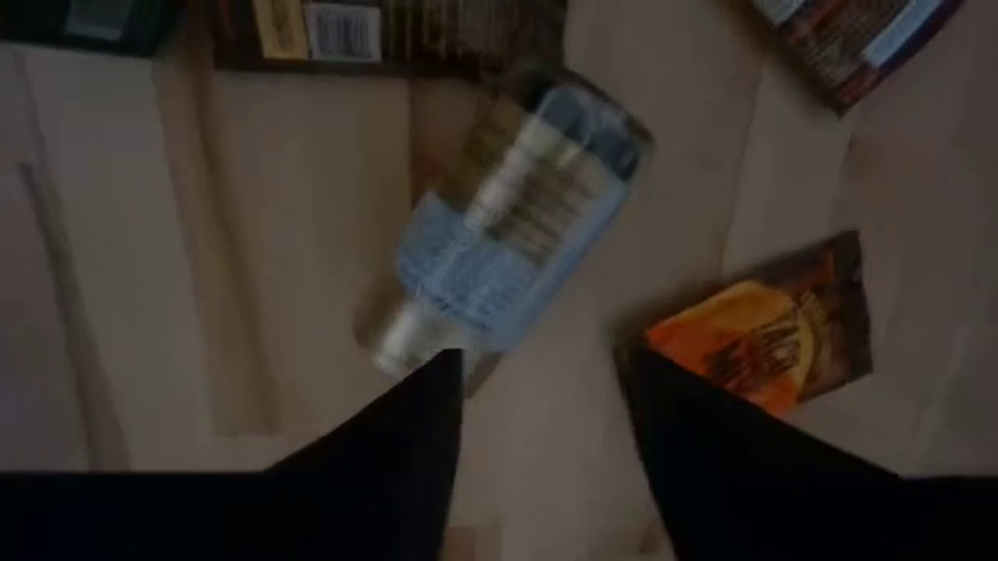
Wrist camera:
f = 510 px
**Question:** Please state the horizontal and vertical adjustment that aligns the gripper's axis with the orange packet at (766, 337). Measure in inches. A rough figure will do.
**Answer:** right: 4; down: 2

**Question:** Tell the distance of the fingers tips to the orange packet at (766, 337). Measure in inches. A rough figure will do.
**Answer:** 7

